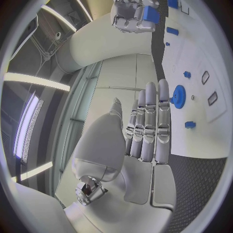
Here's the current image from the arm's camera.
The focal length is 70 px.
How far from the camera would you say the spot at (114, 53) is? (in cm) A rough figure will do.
Approx. 113 centimeters
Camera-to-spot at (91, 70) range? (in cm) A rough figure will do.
Approx. 201 centimeters
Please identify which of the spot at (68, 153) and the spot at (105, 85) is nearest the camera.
The spot at (105, 85)
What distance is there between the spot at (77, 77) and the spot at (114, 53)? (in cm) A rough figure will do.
Approx. 127 centimeters
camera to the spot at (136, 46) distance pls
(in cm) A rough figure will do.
Approx. 97 centimeters
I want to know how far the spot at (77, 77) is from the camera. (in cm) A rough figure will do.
Approx. 164 centimeters
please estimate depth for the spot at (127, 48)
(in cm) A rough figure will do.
Approx. 103 centimeters
